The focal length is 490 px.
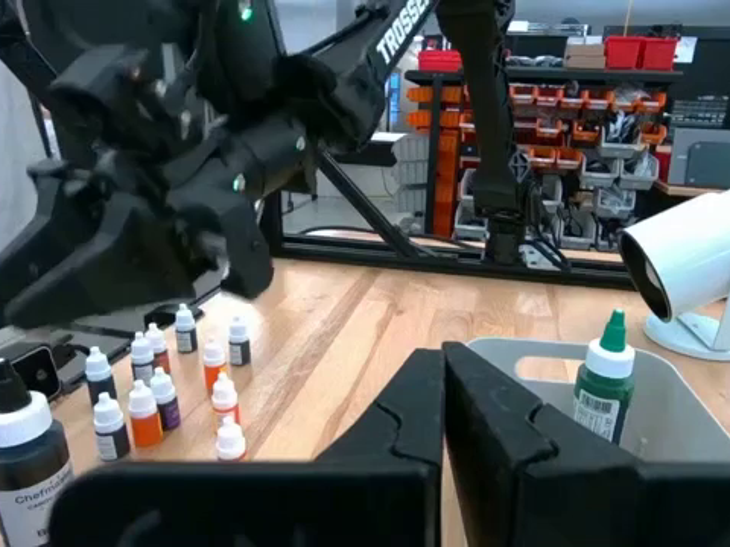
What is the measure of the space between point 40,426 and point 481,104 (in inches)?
20.67

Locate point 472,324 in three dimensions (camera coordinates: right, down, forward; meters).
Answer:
(0.124, 0.058, 0.560)

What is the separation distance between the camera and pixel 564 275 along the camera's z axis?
0.68m

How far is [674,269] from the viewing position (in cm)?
45.4

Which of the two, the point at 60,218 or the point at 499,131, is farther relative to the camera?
the point at 499,131

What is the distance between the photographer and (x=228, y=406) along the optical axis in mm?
368

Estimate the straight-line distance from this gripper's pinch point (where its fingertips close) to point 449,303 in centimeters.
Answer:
51.7

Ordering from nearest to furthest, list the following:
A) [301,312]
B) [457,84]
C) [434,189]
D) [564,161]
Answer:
[301,312]
[564,161]
[457,84]
[434,189]

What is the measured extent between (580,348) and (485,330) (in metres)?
0.22

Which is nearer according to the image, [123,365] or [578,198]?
[123,365]

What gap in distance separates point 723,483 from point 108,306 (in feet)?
0.84

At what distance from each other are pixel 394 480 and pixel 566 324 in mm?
577

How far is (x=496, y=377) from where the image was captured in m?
0.08

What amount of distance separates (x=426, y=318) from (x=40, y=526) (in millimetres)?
402

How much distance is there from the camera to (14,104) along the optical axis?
218.1cm

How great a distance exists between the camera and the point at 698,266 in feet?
1.48

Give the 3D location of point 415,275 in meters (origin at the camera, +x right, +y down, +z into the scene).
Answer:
(0.074, 0.003, 0.704)

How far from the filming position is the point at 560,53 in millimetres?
2056

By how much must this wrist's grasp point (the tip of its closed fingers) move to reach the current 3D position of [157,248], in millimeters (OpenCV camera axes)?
(-116, -31, 135)

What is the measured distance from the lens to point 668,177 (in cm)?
196.8

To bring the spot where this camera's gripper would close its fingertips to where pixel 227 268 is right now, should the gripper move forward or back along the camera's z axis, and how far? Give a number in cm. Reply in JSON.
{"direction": "forward", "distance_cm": 12.9}

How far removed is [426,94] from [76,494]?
2.67 metres

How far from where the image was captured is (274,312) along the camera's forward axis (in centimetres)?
58.8

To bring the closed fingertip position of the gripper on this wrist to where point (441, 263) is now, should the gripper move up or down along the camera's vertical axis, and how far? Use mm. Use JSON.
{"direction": "up", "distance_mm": 33}

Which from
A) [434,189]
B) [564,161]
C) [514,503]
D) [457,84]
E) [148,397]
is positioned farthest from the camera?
[434,189]

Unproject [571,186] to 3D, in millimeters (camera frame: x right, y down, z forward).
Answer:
(922, -390, 2148)

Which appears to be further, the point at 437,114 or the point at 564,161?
the point at 437,114
